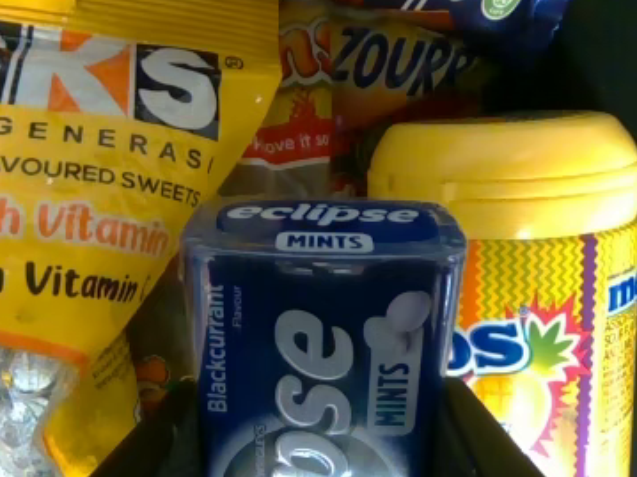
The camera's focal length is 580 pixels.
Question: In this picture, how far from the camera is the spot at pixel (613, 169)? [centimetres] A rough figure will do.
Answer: 11 centimetres

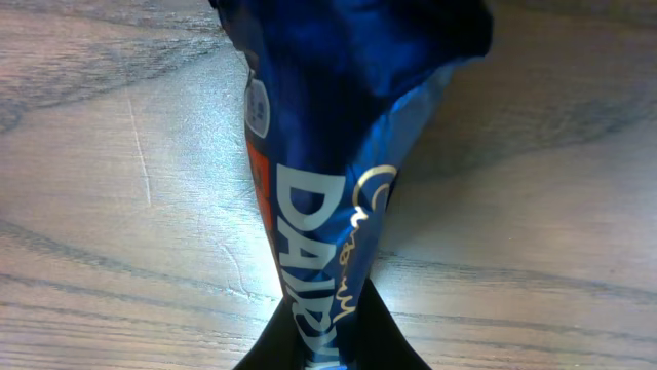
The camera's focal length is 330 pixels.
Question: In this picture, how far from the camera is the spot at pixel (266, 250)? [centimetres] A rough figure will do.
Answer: 9 centimetres

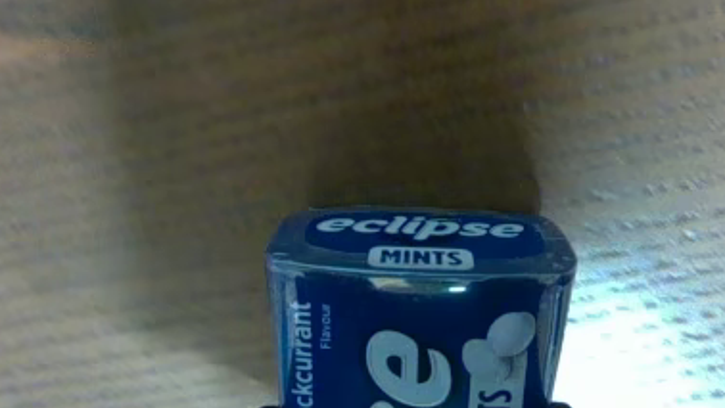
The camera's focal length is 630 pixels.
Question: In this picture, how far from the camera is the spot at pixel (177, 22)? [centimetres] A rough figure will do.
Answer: 9 centimetres

